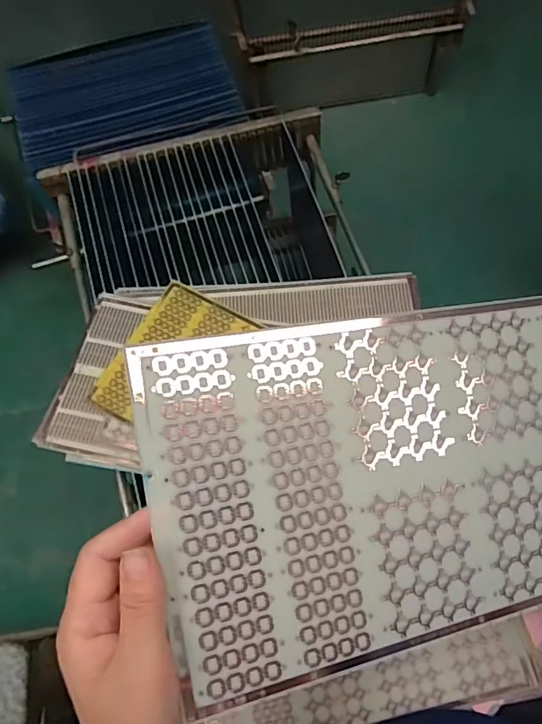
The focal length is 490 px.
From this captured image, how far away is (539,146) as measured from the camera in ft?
4.141

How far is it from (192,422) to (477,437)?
0.163m

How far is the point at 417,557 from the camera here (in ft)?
0.841

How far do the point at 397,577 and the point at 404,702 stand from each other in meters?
0.258

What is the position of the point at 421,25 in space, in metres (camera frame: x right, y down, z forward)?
(0.368, -0.796, 1.221)

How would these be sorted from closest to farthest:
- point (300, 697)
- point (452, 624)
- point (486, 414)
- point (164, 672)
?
point (164, 672), point (452, 624), point (486, 414), point (300, 697)

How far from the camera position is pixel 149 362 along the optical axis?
0.258 meters

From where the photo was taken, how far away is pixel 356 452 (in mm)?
262

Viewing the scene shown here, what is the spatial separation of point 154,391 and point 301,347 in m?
0.080

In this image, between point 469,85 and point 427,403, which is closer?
point 427,403

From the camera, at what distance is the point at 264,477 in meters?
0.253

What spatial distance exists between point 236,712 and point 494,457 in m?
0.342

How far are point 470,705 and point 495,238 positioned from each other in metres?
1.249

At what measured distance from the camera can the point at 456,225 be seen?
1.402m

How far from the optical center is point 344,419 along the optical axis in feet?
0.871

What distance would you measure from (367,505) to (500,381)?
11.2 cm

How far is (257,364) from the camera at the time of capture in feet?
0.872

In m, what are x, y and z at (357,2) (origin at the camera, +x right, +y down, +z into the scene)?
(0.207, -0.803, 1.177)

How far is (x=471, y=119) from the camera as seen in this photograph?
1.323 m

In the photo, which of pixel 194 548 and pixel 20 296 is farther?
pixel 20 296

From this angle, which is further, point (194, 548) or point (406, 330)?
point (406, 330)

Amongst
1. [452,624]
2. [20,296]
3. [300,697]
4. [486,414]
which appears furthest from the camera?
[20,296]

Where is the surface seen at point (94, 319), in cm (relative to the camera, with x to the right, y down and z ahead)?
(-21.0, -4.6, 63.5)
